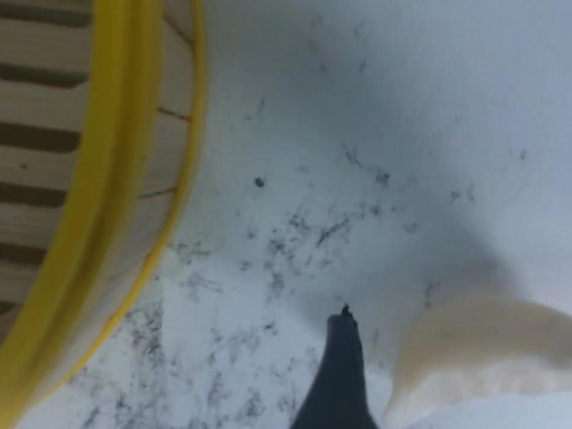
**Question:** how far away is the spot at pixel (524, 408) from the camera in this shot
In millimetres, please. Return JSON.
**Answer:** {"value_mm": 146}

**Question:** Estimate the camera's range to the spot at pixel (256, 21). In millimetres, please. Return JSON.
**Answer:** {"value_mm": 139}

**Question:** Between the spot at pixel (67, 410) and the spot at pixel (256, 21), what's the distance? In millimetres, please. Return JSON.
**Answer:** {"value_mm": 118}

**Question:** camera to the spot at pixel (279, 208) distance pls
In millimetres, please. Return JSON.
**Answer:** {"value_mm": 143}

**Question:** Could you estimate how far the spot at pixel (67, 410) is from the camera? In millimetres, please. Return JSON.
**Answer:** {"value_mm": 150}

